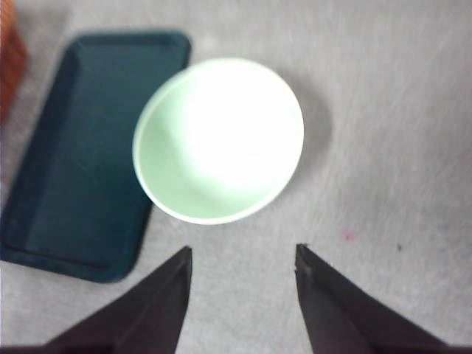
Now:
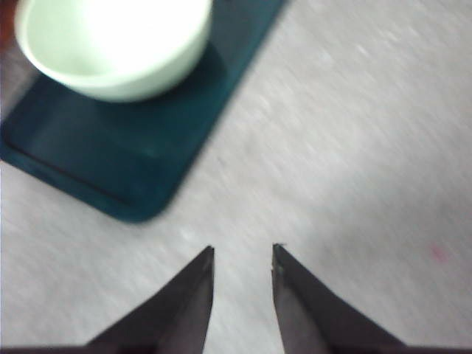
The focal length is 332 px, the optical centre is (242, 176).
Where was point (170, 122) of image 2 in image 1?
[124, 193]
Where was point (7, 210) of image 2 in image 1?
[20, 298]
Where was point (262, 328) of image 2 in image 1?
[227, 337]
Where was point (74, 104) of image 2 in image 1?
[50, 200]
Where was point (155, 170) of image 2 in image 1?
[121, 236]
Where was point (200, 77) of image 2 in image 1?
hidden
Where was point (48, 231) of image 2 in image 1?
[54, 306]
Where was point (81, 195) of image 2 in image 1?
[71, 272]
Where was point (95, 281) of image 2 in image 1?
hidden
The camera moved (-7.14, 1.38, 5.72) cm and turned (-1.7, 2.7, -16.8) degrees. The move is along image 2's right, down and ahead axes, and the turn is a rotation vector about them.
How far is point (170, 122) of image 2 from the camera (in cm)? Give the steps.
Same point in image 1: (124, 193)
Lens distortion: small
Corrected for the turn = (124, 193) rotated by (1.7, -2.7, 16.8) degrees = (108, 146)
Shift in x = 108 − 170 = -62 px
Pixels from centre = 108 − 242 = -134 px
Depth = (focal length × move right − pixels from centre × move ahead) ÷ shift = (332 × (-7.14) − (-134) × 5.72) ÷ (-62) = (-2370.48 − (-766.48)) ÷ (-62) = -1604 ÷ (-62) = 25.9 cm
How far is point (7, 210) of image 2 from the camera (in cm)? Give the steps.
Same point in image 1: (20, 298)
Lens distortion: small
Corrected for the turn = (20, 298) rotated by (1.7, -2.7, 16.8) degrees = (-27, 218)
Shift in x = -27 − 7 = -34 px
Pixels from centre = -27 − 242 = -269 px
Depth = (focal length × move right − pixels from centre × move ahead) ÷ shift = (332 × (-7.14) − (-269) × 5.72) ÷ (-34) = (-2370.48 − (-1538.68)) ÷ (-34) = -831.8 ÷ (-34) = 24.5 cm
